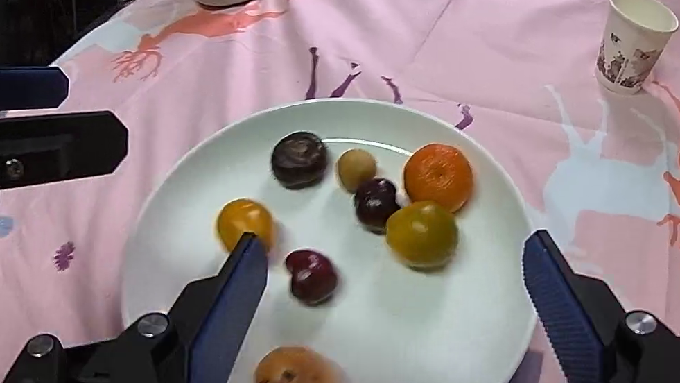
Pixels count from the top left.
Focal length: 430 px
- Which object, the dark red fruit seen at (312, 270) or the paper cup, has the smaller real-world dimensions?
- the dark red fruit
- Horizontal position check: is the round dark fruit seen at (297, 155) right or left of the paper cup in the image?
- left
- To reach the white oval plate seen at (424, 352), does the round dark fruit seen at (297, 155) need to go left or right, judging by the image?
- right
